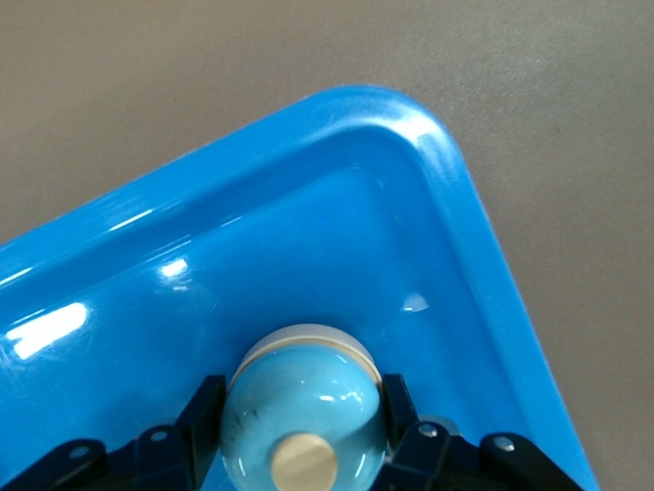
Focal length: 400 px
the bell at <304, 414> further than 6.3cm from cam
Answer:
yep
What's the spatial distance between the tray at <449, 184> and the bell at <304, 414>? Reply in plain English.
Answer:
As the crow flies, the tray at <449, 184> to the bell at <304, 414> is 8.7cm.
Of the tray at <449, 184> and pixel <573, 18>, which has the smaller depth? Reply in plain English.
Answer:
Comparing the tray at <449, 184> and pixel <573, 18>, the smaller distance from the camera belongs to the tray at <449, 184>.
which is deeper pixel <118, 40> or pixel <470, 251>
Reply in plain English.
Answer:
Seen from the camera, of pixel <118, 40> and pixel <470, 251> the further one is pixel <118, 40>.
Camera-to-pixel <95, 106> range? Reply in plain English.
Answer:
Relative to the camera, pixel <95, 106> sits at a depth of 15.9cm.
